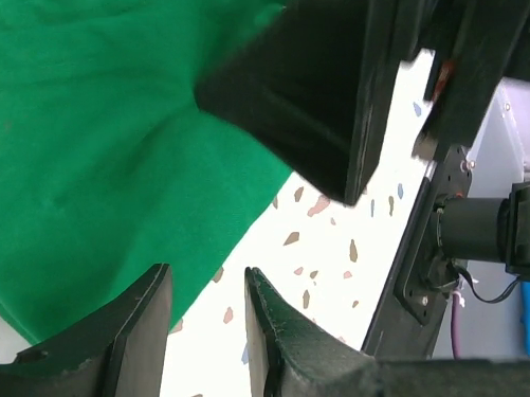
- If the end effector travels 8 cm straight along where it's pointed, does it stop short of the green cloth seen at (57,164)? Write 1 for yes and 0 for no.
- 0
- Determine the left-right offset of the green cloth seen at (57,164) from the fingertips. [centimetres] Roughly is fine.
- left by 6 cm
